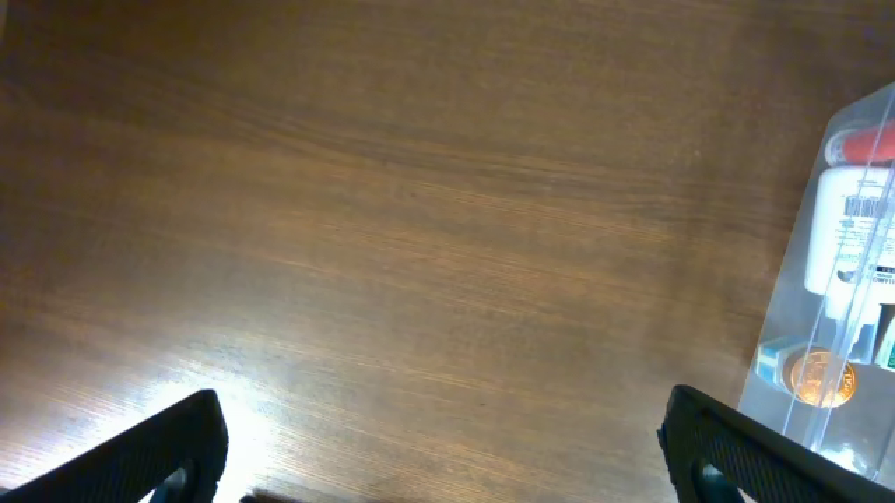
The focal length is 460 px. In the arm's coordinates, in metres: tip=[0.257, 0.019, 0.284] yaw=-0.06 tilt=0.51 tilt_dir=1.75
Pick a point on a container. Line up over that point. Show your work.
Container: at (818, 391)
Where the gripper would land: (494, 306)
Gap right in the picture: about 0.226 m
Gap up in the picture: about -0.051 m
Picture right, in the arm's axes = (cos(yaw), sin(yaw)) = (cos(-0.06), sin(-0.06)) = (0.998, -0.060)
Picture up, in the arm's axes = (-sin(yaw), cos(yaw)) = (0.060, 0.998)
Move = gap right * picture right + gap up * picture up = 0.226 * (0.998, -0.060) + (-0.051) * (0.060, 0.998) = (0.222, -0.064) m
Target = tip + move = (0.257, 0.019) + (0.222, -0.064) = (0.479, -0.045) m
Length of the move = sqrt(0.222^2 + (-0.064)^2) = 0.231 m
Lined up to begin with (within 0.02 m)? 0.231 >= 0.02, so no
